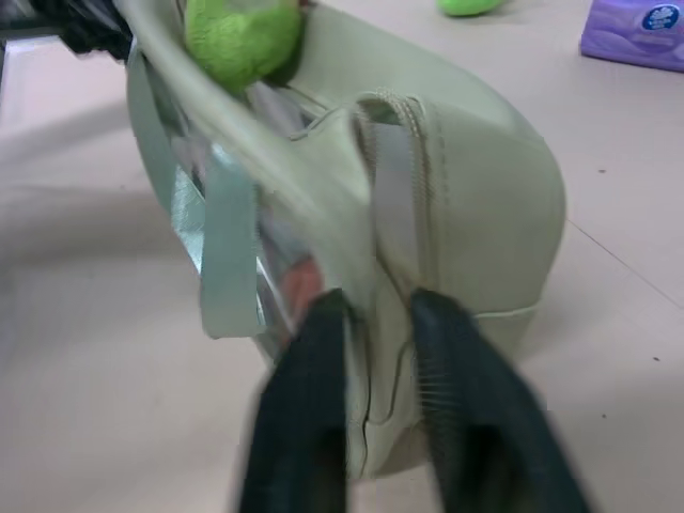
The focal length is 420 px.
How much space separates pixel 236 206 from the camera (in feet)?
0.388

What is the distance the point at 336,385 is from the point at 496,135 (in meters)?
0.072

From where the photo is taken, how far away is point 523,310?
127mm

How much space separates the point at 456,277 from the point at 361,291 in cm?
3.3

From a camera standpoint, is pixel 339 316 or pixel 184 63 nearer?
pixel 339 316

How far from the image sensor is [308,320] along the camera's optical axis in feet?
0.263

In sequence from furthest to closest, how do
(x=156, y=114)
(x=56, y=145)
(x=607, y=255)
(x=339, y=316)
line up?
1. (x=56, y=145)
2. (x=607, y=255)
3. (x=156, y=114)
4. (x=339, y=316)

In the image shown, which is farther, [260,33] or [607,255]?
[607,255]

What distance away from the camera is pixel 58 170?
0.390m

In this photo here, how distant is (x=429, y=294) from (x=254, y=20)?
11.1 cm

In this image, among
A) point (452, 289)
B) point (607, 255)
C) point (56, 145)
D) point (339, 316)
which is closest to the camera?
point (339, 316)

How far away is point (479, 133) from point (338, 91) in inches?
1.90

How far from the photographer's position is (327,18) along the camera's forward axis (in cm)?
13.7

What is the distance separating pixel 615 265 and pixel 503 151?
0.188 m

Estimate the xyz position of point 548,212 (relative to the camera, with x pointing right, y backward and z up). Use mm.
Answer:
(58, -113, 12)

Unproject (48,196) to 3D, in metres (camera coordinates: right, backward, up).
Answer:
(-0.252, -0.365, 0.052)

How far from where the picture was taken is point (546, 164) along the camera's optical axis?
0.108m

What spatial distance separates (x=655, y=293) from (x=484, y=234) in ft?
0.606

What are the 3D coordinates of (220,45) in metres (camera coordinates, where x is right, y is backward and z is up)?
(-0.039, -0.142, 0.072)

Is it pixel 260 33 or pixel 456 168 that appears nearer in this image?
pixel 456 168

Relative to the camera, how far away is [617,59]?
0.416 m

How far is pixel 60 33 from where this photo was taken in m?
0.252

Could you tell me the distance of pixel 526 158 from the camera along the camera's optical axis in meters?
0.106
